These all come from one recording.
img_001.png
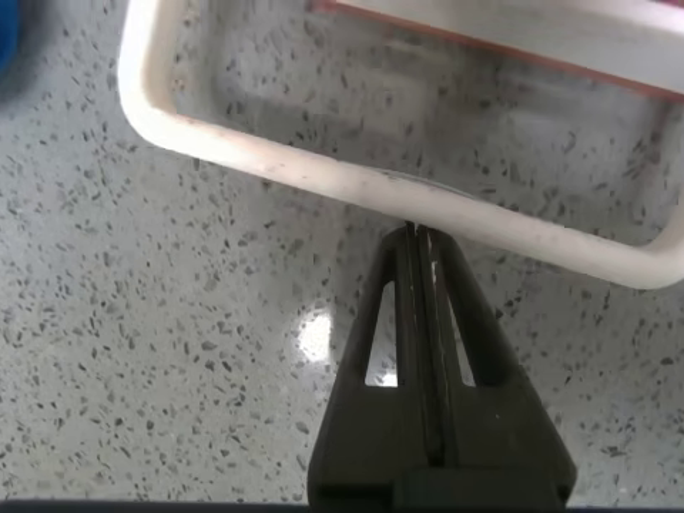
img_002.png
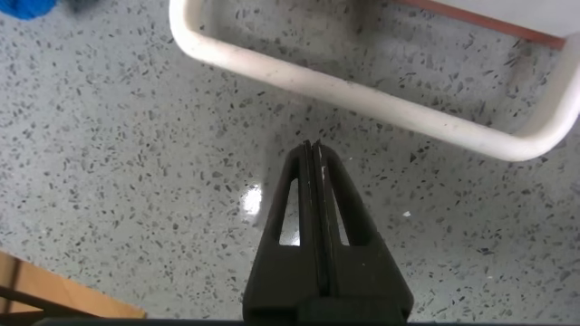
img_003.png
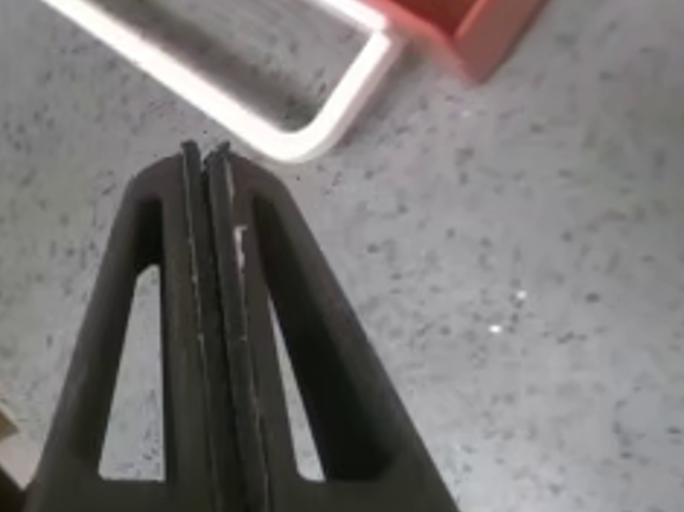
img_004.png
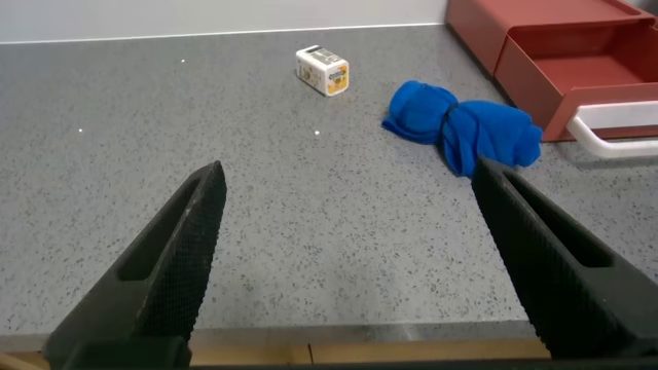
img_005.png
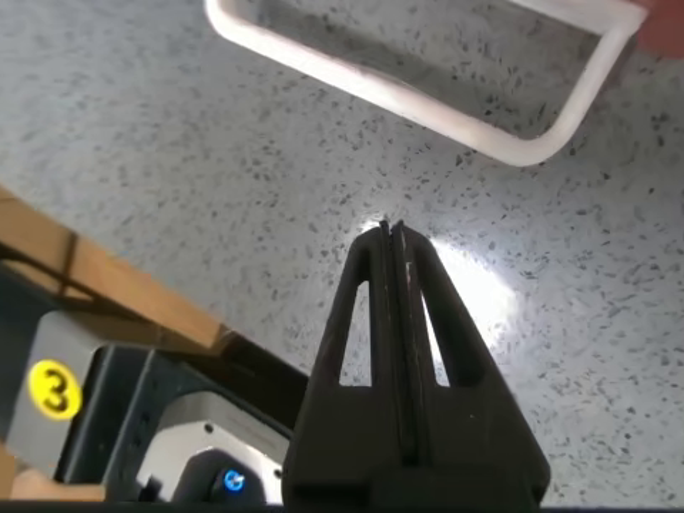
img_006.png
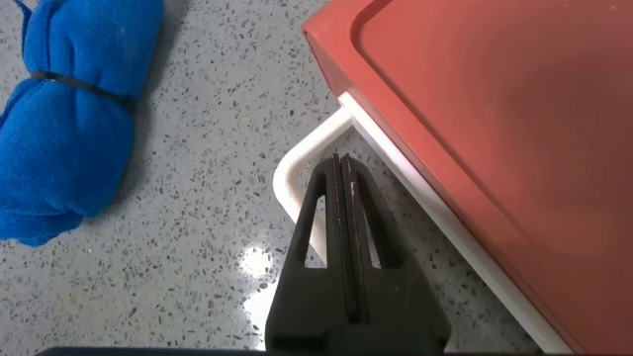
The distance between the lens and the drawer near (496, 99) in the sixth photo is 10.2 cm.
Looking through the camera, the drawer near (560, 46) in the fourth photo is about 47.9 cm away.
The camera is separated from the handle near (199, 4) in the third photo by 35.6 cm.
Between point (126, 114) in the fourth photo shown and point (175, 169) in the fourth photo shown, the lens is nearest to point (175, 169) in the fourth photo shown.
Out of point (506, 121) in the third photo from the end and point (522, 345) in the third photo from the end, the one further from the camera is point (506, 121) in the third photo from the end.
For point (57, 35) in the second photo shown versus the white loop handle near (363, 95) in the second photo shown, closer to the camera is the white loop handle near (363, 95) in the second photo shown.
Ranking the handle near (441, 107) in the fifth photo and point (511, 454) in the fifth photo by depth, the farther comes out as the handle near (441, 107) in the fifth photo.
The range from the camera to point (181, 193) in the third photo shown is 10.6 cm.
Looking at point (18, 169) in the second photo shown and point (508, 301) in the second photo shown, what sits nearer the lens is point (508, 301) in the second photo shown.
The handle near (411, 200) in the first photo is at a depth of 11.0 cm.
